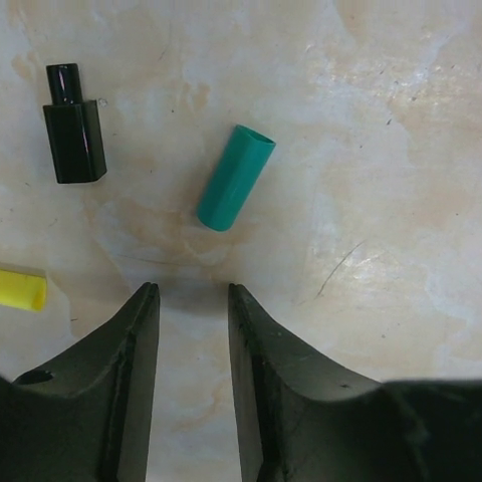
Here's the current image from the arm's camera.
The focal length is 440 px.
Which way is the yellow cap at (15,290) from the fingertips, left or right, and how far? Use mm.
=> left 63 millimetres
How far the fingers are from the black cap at (71,117)? Use mm.
=> 69 millimetres
quick check: the teal cap at (249,148) left or right of the tool tip
=> right
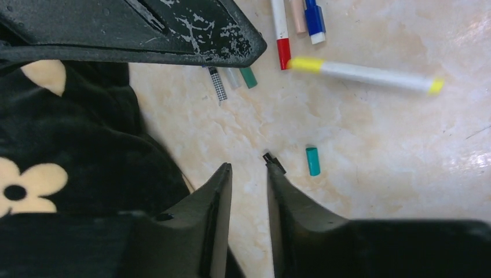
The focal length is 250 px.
Which way is the green cap at (248,75) from the fingertips, left or right, and how far? Use mm.
=> left 2 millimetres
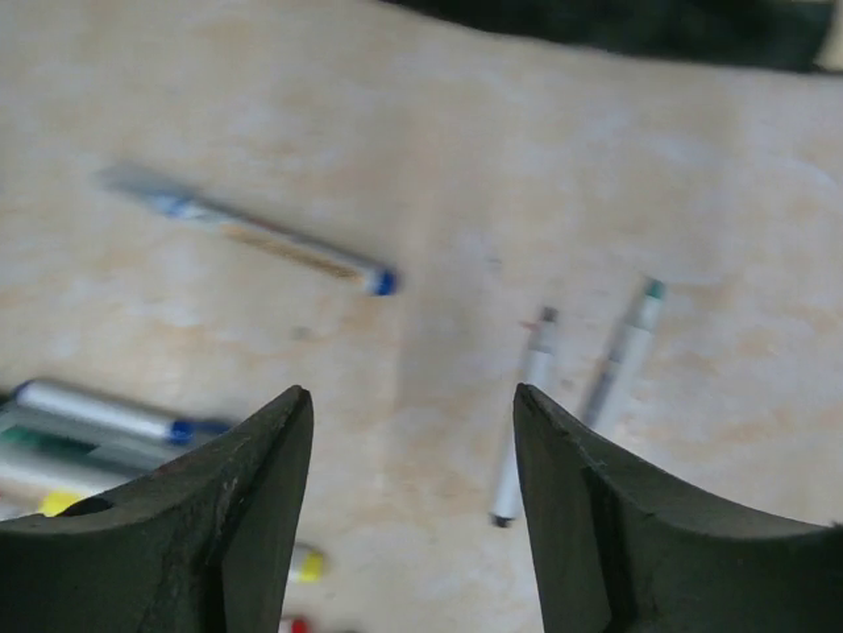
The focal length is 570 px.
Which way is the pen at (542,342) from the fingertips, left or right, and how far? Use mm.
=> right 50 millimetres
